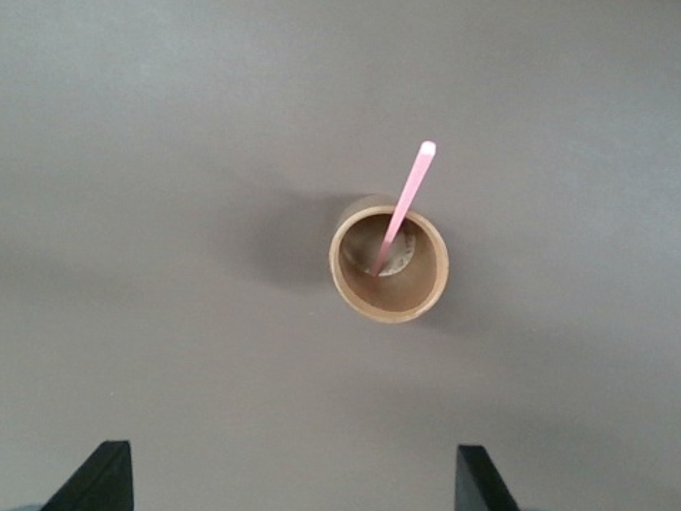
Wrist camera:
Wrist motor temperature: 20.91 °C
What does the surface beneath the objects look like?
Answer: A plain, smooth grey surface
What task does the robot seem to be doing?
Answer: It may be about to pick up the pink stick or the round container it stands in, or may have just put the stick there.
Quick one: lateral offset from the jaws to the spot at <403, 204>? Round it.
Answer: Right: 2in
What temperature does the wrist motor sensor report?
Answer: 20.91 °C
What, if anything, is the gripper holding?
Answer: Nothing
